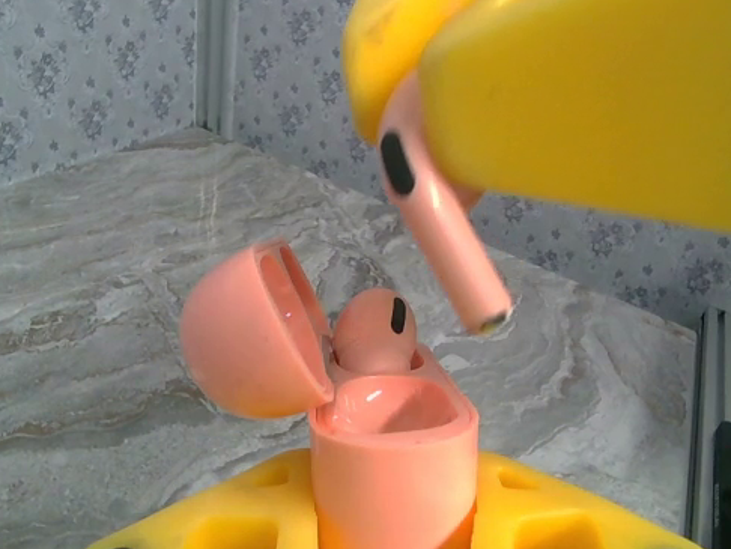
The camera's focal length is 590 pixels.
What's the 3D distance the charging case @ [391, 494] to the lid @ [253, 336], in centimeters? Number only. 2.3
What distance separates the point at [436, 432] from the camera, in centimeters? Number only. 6.7
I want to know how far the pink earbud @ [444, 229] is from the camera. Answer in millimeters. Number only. 63
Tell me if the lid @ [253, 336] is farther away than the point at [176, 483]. No
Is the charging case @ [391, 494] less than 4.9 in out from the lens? Yes
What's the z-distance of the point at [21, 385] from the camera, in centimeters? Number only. 42.1
